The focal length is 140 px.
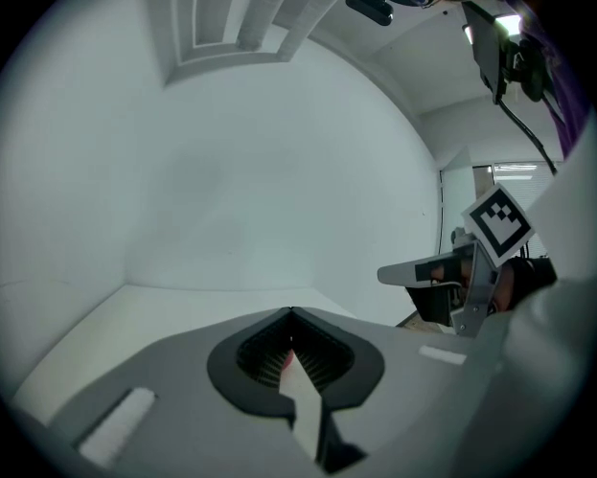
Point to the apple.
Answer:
(287,359)

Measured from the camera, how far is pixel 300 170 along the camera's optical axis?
61.0cm

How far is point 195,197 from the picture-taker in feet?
1.428

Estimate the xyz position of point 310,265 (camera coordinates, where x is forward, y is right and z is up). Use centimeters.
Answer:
(67.8, 5.9, -12.8)

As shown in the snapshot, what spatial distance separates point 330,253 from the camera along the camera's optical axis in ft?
2.382

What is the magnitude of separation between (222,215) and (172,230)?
188 millimetres

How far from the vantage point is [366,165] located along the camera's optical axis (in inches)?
31.99

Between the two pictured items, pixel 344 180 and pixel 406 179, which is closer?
pixel 344 180

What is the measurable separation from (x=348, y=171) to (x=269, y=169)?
44.8 cm

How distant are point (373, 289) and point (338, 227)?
0.581 m

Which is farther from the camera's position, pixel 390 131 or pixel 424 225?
pixel 424 225

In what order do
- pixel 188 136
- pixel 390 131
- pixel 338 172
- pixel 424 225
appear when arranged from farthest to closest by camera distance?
pixel 424 225
pixel 390 131
pixel 338 172
pixel 188 136

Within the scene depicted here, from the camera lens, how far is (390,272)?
0.178 m

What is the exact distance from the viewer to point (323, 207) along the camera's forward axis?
2.239 ft

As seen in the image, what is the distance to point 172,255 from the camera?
16.23 inches

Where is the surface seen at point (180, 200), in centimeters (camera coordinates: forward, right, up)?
(41.1, -40.9, 13.5)

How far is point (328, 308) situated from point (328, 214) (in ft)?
1.421

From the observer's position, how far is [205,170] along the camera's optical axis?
43.9cm
